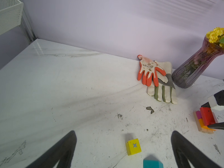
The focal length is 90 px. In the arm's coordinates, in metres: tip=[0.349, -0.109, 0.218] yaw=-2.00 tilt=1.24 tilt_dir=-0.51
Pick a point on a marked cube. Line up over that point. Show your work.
Marked cube: at (133, 145)
Spot straight below the gripper: (104, 162)
Error right in the picture ≈ 0.069 m
Error up in the picture ≈ 0.030 m
Picture right, in the arm's axes = (cos(yaw), sin(yaw)) = (cos(-2.00), sin(-2.00)) = (-0.416, -0.909)
Picture up, in the arm's axes = (-sin(yaw), cos(yaw)) = (0.909, -0.416)
Move = error right × picture right + error up × picture up = 0.069 × (-0.416, -0.909) + 0.030 × (0.909, -0.416) = (-0.001, -0.075) m
Goal = tip + move = (0.349, -0.109) + (-0.001, -0.075) = (0.348, -0.184) m
Distance to move = √((-0.001)² + (-0.075)²) = 0.075 m
Lined up already (within 0.02 m)? 0.075 ≥ 0.02, so no
